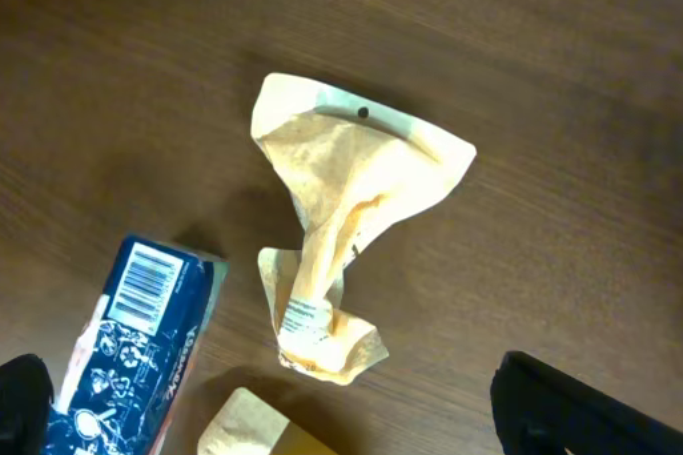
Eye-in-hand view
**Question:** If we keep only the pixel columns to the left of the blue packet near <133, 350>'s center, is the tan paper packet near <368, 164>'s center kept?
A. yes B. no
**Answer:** B

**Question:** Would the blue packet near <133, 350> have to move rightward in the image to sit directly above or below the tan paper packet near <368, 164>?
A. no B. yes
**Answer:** B

